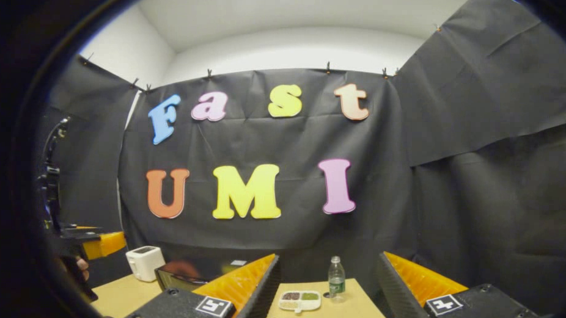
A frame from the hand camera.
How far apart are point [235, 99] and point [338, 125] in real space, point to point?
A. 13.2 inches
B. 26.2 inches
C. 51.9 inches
B.

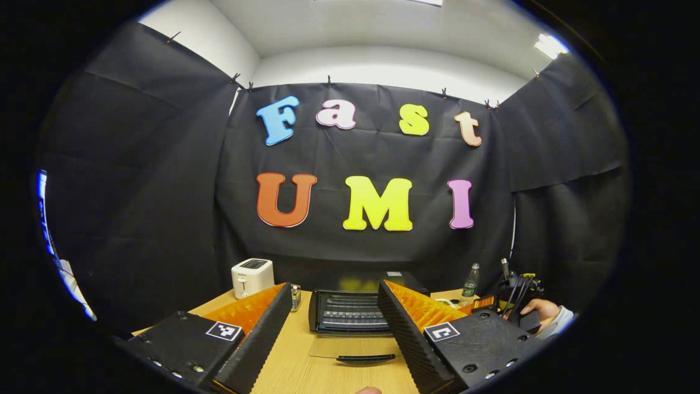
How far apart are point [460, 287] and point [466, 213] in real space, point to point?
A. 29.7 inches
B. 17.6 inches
B.

